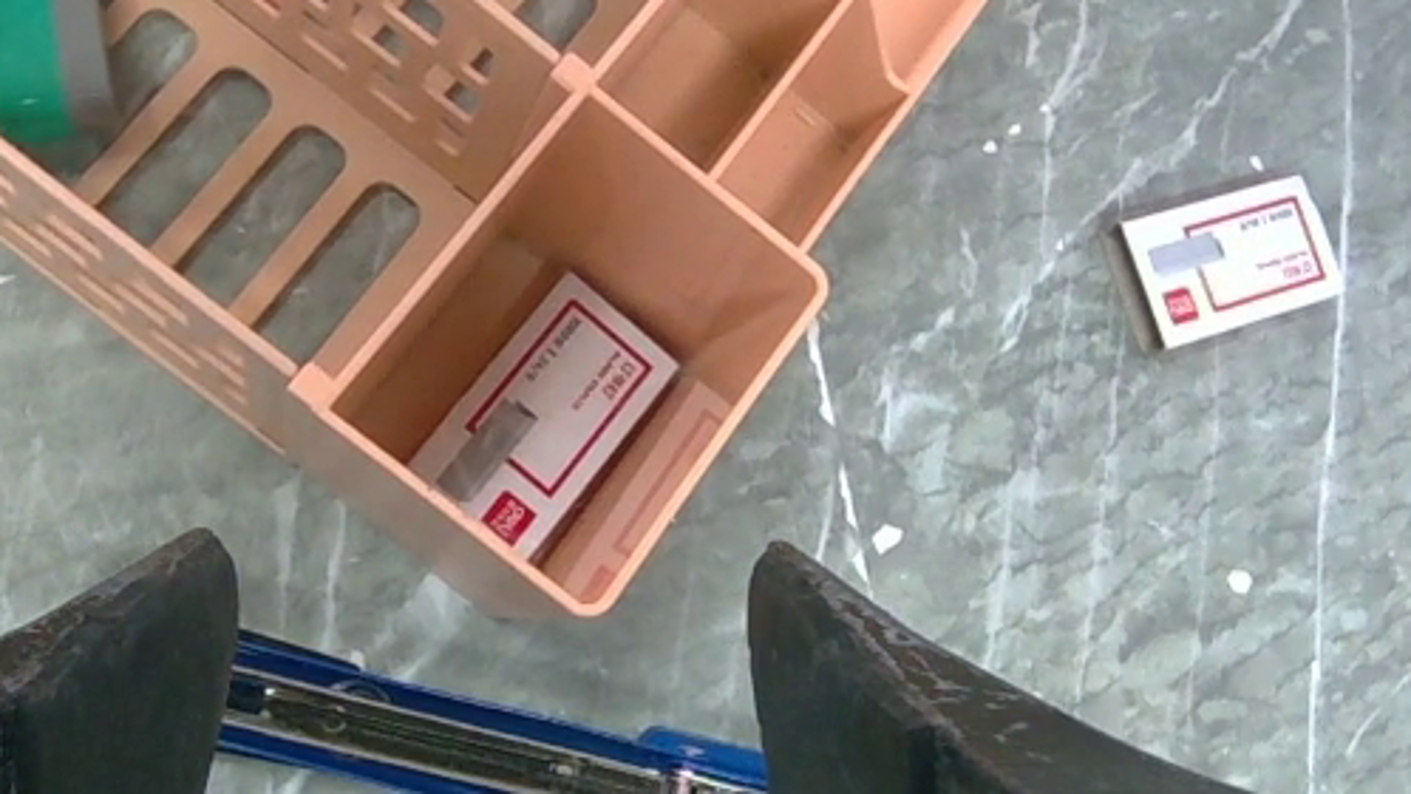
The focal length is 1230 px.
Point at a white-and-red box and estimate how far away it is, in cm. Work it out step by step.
Position in the image: (553, 406)
Opposite edges: (488, 368), (607, 464)
Size in the image = √((607 − 488)² + (464 − 368)²) = 153 px
True size ≈ 3.7 cm
Depth = focal length × true size ÷ size in the image = 1230 × 3.7 ÷ 153 = 29.7 cm
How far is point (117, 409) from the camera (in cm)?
29.4
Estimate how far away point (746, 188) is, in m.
0.323
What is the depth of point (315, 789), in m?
0.289
